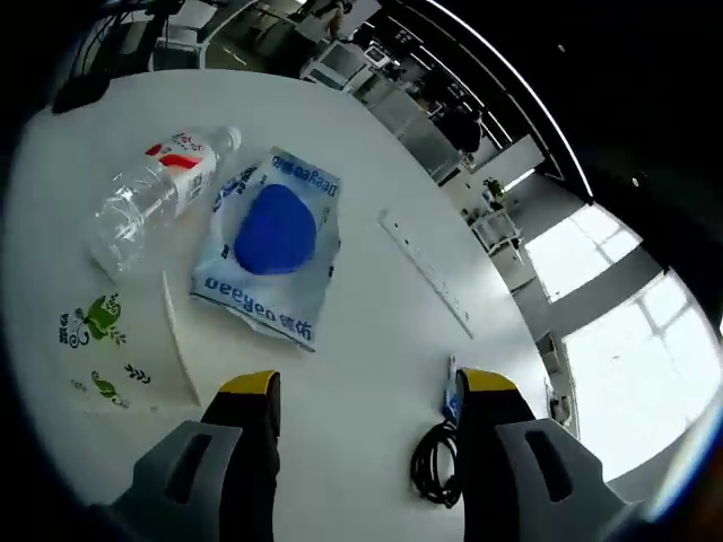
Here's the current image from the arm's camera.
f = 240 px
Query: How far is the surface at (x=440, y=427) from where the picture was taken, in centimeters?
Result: 22.2
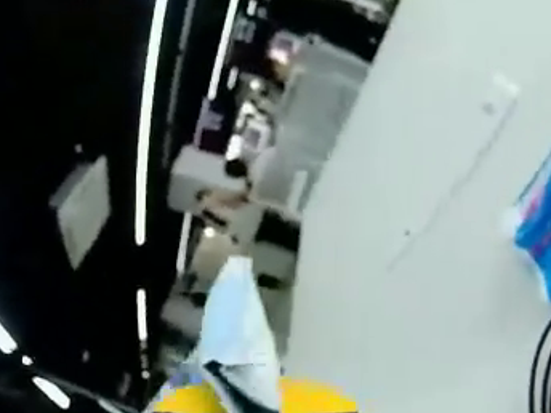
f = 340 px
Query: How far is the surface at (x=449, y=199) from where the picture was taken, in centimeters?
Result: 36.3
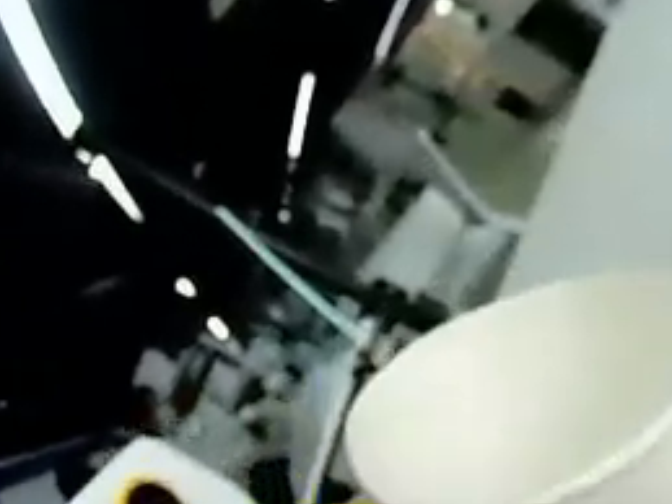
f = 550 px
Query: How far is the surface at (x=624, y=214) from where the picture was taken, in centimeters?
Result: 47.8
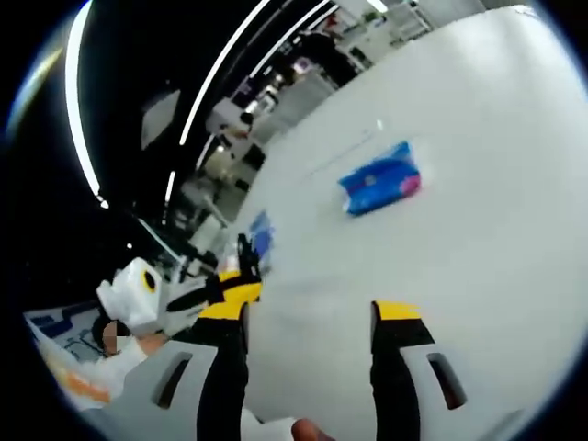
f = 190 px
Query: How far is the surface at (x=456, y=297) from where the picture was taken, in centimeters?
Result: 12.7
